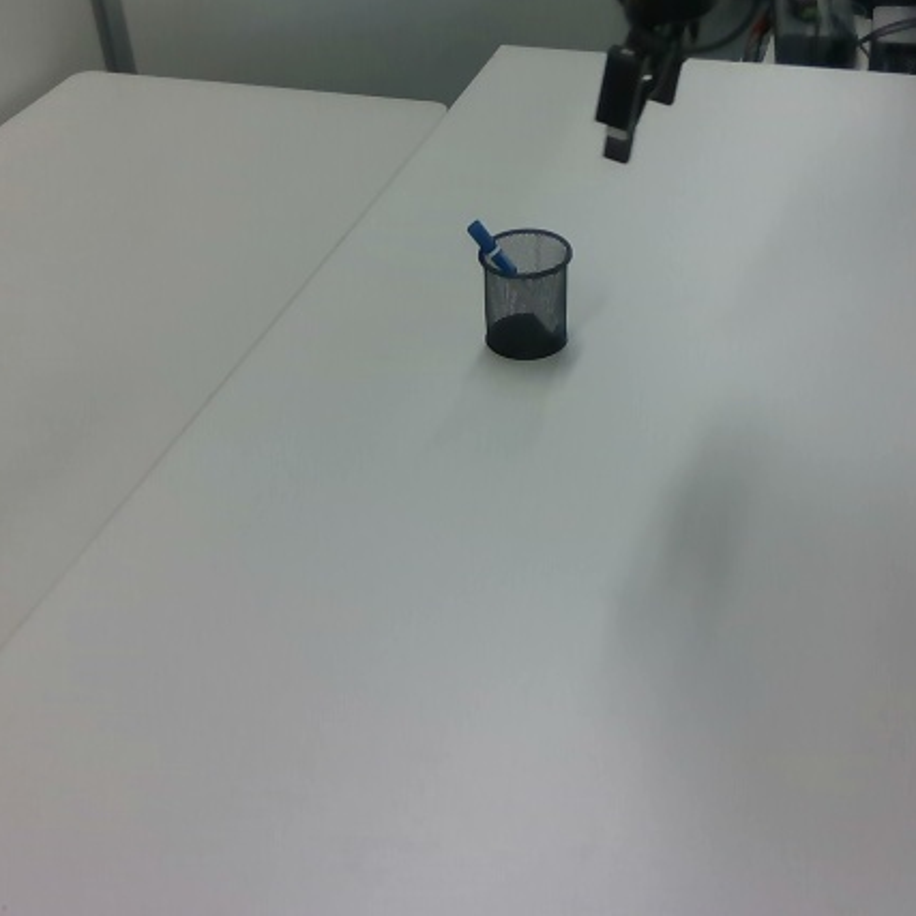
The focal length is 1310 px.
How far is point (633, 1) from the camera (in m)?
0.936
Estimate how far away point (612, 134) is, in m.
0.995
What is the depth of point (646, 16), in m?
0.937
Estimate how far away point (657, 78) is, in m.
0.969
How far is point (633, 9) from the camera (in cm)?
94.0
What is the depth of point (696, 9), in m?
0.932
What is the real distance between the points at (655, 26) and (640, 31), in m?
0.012
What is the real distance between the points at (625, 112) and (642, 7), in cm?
7.4
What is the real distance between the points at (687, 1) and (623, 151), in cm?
12.5
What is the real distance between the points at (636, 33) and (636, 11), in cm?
1.6
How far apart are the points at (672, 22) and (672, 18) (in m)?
0.004
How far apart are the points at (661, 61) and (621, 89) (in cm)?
4.7
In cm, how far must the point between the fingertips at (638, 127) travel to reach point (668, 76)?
5.1
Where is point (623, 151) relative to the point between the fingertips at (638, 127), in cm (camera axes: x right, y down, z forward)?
-1.9, 2.7, -4.4
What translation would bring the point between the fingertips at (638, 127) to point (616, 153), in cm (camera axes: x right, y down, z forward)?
-2.4, 2.9, -4.3
